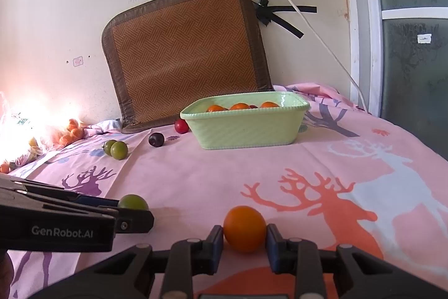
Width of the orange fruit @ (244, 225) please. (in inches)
~1.0 in
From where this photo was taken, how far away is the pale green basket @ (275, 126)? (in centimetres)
~27.5 cm
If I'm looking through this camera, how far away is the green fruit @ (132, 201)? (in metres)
~0.171 m
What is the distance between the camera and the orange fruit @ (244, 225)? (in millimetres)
~127 mm
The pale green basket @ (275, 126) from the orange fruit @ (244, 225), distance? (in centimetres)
~17.7 cm
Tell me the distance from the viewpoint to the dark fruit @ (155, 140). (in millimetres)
~332 mm
